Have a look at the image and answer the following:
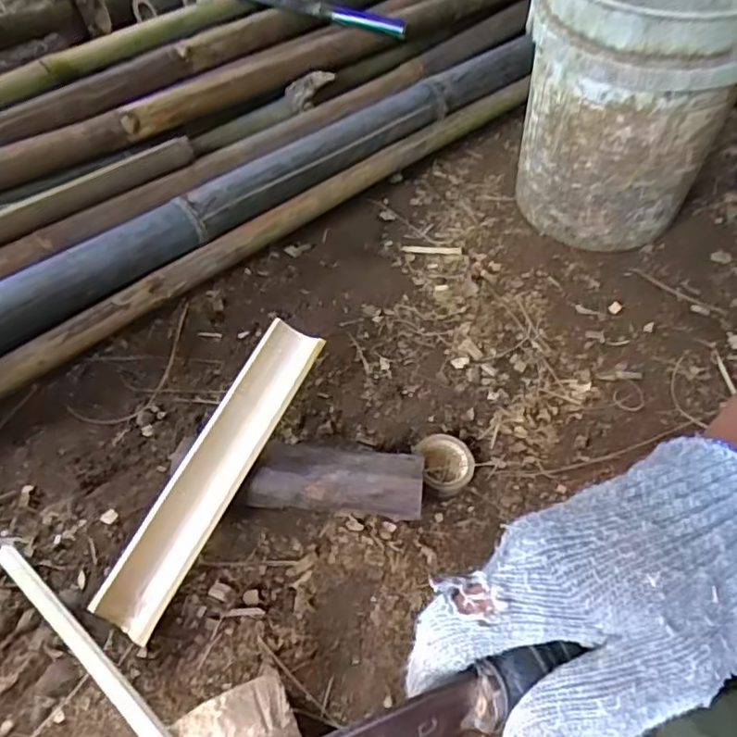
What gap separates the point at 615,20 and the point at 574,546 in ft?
2.355

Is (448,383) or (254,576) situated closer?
(254,576)

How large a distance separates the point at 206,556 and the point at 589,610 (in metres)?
0.526

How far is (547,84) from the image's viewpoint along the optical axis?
2.763ft

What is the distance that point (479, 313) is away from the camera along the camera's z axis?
88.8 cm

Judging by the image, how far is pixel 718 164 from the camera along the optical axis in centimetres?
111.2

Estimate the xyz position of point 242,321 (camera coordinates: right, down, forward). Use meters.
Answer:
(-0.179, -0.066, 0.873)

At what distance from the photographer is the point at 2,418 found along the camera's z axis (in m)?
0.749

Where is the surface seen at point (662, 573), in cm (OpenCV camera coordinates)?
(9.7, 6.8, 20.3)

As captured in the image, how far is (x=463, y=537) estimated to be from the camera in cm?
68.3

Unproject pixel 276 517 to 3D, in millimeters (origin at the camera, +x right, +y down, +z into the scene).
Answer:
(-102, 165, 682)

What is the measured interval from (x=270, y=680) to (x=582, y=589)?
0.411 metres

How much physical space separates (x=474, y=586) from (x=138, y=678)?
1.577 feet

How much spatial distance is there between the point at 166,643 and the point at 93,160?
2.141 ft

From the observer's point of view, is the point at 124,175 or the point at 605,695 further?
the point at 124,175

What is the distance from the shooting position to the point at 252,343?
2.782ft

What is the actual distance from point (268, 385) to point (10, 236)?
394mm

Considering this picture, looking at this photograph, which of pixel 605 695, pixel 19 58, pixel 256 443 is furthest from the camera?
pixel 19 58

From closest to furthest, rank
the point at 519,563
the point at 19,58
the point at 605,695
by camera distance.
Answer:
the point at 605,695, the point at 519,563, the point at 19,58

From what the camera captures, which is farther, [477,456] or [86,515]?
[477,456]

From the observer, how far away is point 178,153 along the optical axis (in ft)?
2.740

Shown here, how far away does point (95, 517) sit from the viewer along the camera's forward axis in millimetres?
675

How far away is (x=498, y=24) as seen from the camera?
45.23 inches
